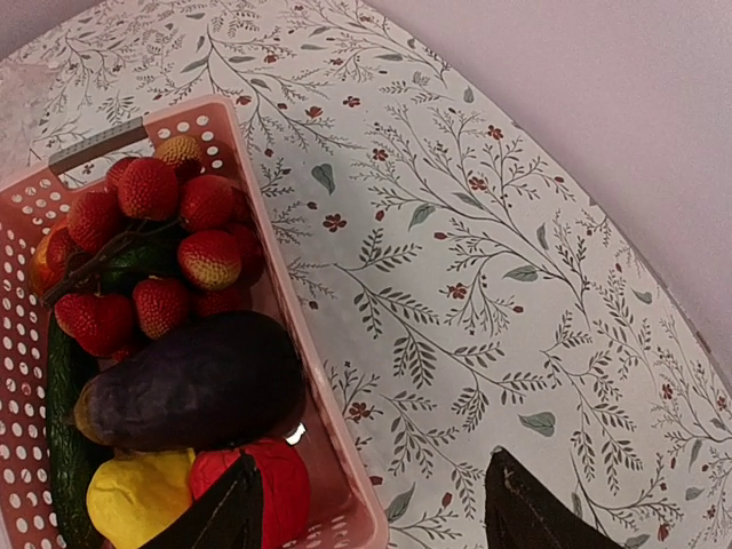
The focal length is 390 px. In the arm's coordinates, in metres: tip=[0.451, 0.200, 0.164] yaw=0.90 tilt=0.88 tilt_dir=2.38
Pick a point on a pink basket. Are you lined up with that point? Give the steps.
Pink basket: at (326, 452)
Going straight down, the gripper lands at: (354, 459)
Offset right in the picture ≈ -0.013 m
Offset up in the picture ≈ 0.001 m
Picture right, in the arm's axes = (cos(yaw), sin(yaw)) = (cos(0.90), sin(0.90)) = (0.622, 0.783)
Picture up, in the arm's axes = (-sin(yaw), cos(yaw)) = (-0.783, 0.622)
Move = offset right × picture right + offset up × picture up = -0.013 × (0.622, 0.783) + 0.001 × (-0.783, 0.622) = (-0.009, -0.010) m
New position = tip + move = (0.451, 0.200) + (-0.009, -0.010) = (0.442, 0.190) m
Length of the move = √((-0.009)² + (-0.010)²) = 0.013 m
Lined up (within 0.02 m)? 0.013 < 0.02, so yes
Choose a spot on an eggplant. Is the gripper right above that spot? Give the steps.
Eggplant: at (220, 383)
Going straight down, the gripper lands at: (354, 459)
Offset right in the picture ≈ -0.066 m
Offset up in the picture ≈ 0.035 m
Picture right, in the arm's axes = (cos(yaw), sin(yaw)) = (cos(0.90), sin(0.90)) = (0.622, 0.783)
Picture up, in the arm's axes = (-sin(yaw), cos(yaw)) = (-0.783, 0.622)
Move = offset right × picture right + offset up × picture up = -0.066 × (0.622, 0.783) + 0.035 × (-0.783, 0.622) = (-0.068, -0.030) m
New position = tip + move = (0.451, 0.200) + (-0.068, -0.030) = (0.383, 0.170) m
Length of the move = √((-0.068)² + (-0.030)²) = 0.074 m
Lined up (within 0.02 m)? 0.074 ≥ 0.02, so no
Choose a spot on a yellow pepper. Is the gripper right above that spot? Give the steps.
Yellow pepper: at (138, 494)
Going straight down, the gripper lands at: (354, 459)
Offset right in the picture ≈ -0.111 m
Offset up in the picture ≈ -0.028 m
Picture right, in the arm's axes = (cos(yaw), sin(yaw)) = (cos(0.90), sin(0.90)) = (0.622, 0.783)
Picture up, in the arm's axes = (-sin(yaw), cos(yaw)) = (-0.783, 0.622)
Move = offset right × picture right + offset up × picture up = -0.111 × (0.622, 0.783) + (-0.028) × (-0.783, 0.622) = (-0.047, -0.104) m
New position = tip + move = (0.451, 0.200) + (-0.047, -0.104) = (0.404, 0.096) m
Length of the move = √((-0.047)² + (-0.104)²) = 0.114 m
Lined up (within 0.02 m)? 0.114 ≥ 0.02, so no
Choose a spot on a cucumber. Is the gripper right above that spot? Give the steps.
Cucumber: at (77, 458)
Going straight down, the gripper lands at: (354, 459)
Offset right in the picture ≈ -0.166 m
Offset up in the picture ≈ -0.018 m
Picture right, in the arm's axes = (cos(yaw), sin(yaw)) = (cos(0.90), sin(0.90)) = (0.622, 0.783)
Picture up, in the arm's axes = (-sin(yaw), cos(yaw)) = (-0.783, 0.622)
Move = offset right × picture right + offset up × picture up = -0.166 × (0.622, 0.783) + (-0.018) × (-0.783, 0.622) = (-0.089, -0.141) m
New position = tip + move = (0.451, 0.200) + (-0.089, -0.141) = (0.362, 0.059) m
Length of the move = √((-0.089)² + (-0.141)²) = 0.167 m
Lined up (within 0.02 m)? 0.167 ≥ 0.02, so no
